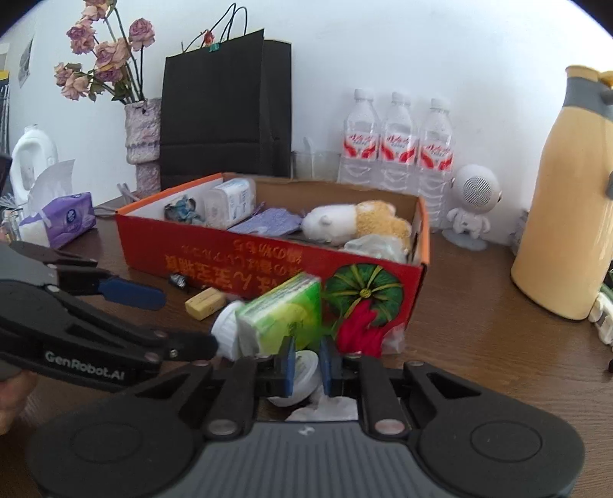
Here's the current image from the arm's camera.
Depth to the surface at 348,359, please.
~97mm.
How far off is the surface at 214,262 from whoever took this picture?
~245mm.
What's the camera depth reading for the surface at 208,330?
~224mm.
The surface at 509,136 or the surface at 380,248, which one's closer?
The surface at 380,248.
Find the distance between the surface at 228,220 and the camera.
~397mm.
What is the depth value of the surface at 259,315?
~159mm.
